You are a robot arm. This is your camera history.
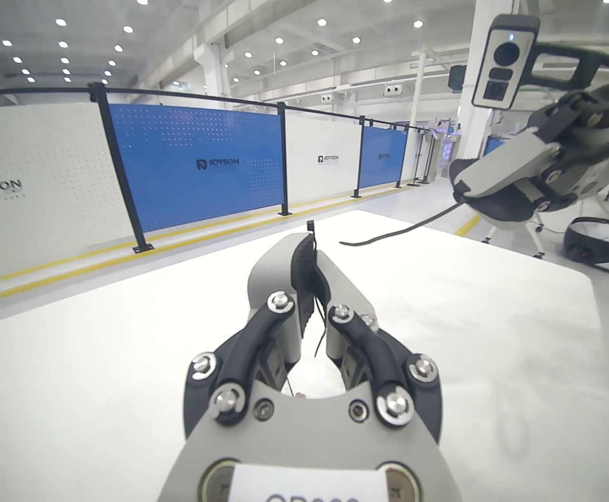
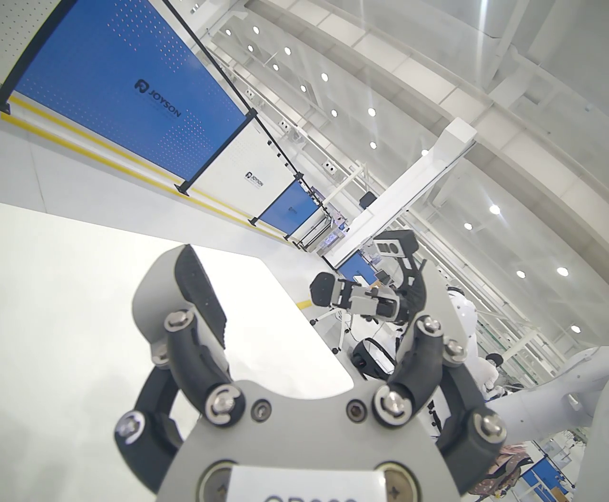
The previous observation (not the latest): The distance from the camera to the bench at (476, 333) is 28.5cm.
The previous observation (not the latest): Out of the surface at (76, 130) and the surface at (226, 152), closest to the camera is the surface at (76, 130).
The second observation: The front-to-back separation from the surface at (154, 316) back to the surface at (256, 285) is 67.9cm.
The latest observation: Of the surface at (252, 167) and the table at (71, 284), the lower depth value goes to the table at (71, 284).
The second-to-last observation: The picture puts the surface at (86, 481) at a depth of 14.1cm.
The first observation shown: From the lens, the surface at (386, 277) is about 40.6cm away.
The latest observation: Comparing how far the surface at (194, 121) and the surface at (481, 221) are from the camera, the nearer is the surface at (194, 121).
